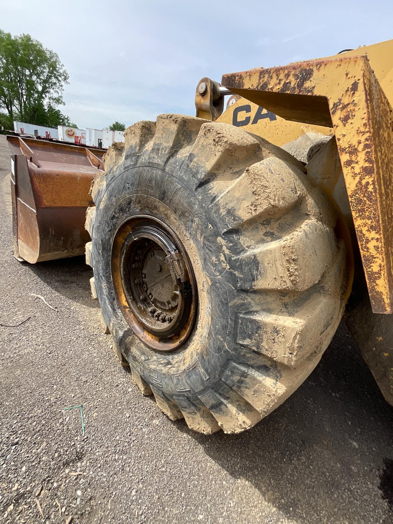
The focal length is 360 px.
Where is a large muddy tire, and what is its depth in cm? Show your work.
Location: (220, 269)
Edge pixels: (170, 115), (256, 421)
Size in pixels = √((256 − 170)² + (421 − 115)²) = 318 px
True size ≈ 143.2 cm
Distance = focal length × true size / size in pixels = 360 × 143.2 / 318 = 162.1 cm
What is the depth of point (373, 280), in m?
1.320
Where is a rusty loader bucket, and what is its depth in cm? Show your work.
Location: (51, 197)
Edge pixels: (46, 259), (54, 142)
Size in pixels = √((54 − 46)² + (259 − 142)²) = 117 px
True size ≈ 117.3 cm
Distance = focal length × true size / size in pixels = 360 × 117.3 / 117 = 360.9 cm
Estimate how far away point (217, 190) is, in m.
1.548
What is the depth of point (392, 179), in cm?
140.6
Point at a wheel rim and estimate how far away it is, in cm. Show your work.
Location: (154, 282)
Edge pixels: (137, 216), (171, 350)
Size in pixels = √((171 − 137)² + (350 − 216)²) = 138 px
True size ≈ 82.4 cm
Distance = focal length × true size / size in pixels = 360 × 82.4 / 138 = 215.0 cm
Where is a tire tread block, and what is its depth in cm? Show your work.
Location: (289, 330)
Edge pixels: (241, 345), (339, 312)
Size in pixels = √((339 − 241)² + (345 − 312)²) = 103 px
True size ≈ 42.1 cm
Distance = focal length × true size / size in pixels = 360 × 42.1 / 103 = 147.1 cm
